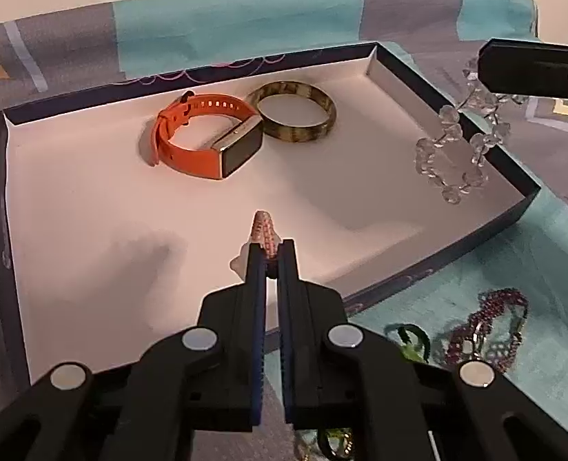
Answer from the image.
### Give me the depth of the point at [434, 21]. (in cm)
roughly 45.2 centimeters

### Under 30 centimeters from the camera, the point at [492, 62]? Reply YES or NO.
YES

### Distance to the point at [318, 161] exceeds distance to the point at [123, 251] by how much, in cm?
roughly 6.1 centimeters

